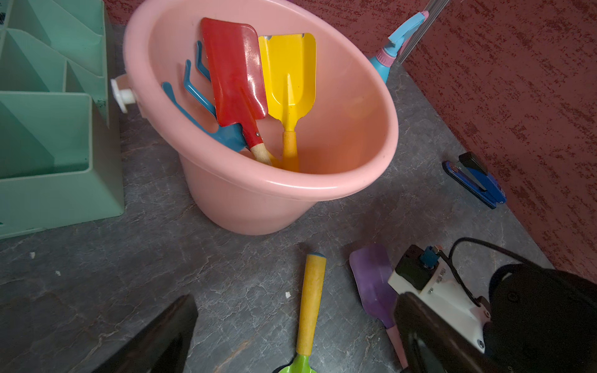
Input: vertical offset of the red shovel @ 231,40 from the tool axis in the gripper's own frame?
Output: up 0.114 metres
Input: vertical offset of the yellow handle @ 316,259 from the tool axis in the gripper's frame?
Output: down 0.106 metres
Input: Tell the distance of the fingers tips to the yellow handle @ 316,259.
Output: about 0.170 metres
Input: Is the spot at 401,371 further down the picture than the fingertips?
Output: yes
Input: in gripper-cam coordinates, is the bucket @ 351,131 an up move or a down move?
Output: up
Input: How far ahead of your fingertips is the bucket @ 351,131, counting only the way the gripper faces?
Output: about 0.164 metres
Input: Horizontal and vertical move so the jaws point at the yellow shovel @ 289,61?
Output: left 0.008 metres, up 0.098 metres
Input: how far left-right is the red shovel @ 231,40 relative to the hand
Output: left 0.065 metres
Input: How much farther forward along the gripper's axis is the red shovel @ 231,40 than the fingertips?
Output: about 0.186 metres
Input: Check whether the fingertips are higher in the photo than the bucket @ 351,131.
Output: no
